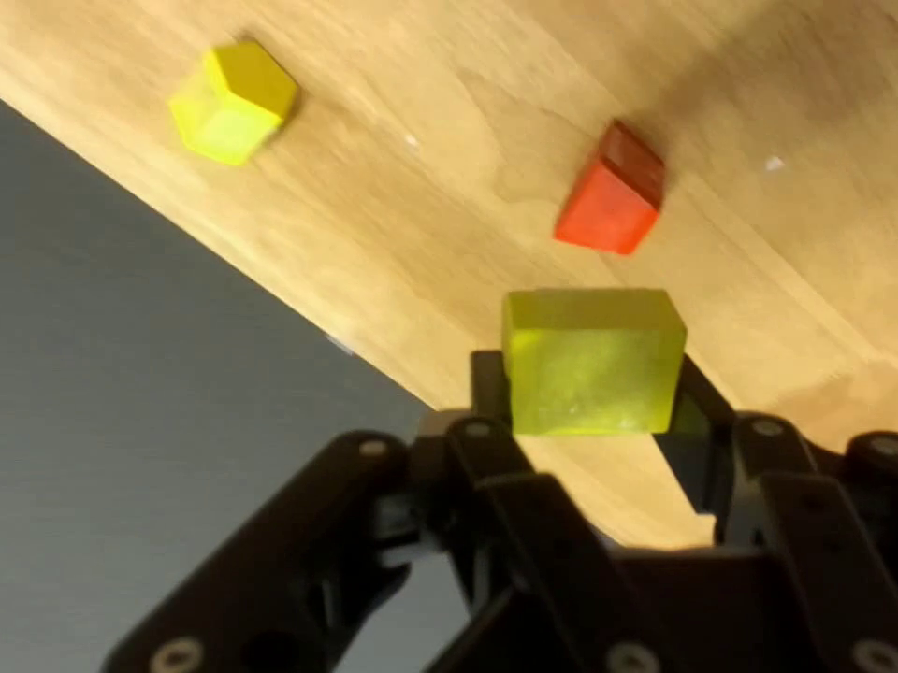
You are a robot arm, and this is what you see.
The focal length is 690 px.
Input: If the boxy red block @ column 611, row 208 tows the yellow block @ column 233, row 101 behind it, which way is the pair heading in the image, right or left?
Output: Right
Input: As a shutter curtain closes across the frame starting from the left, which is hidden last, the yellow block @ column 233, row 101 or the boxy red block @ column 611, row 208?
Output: The boxy red block
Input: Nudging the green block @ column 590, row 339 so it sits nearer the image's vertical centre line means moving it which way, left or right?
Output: Left
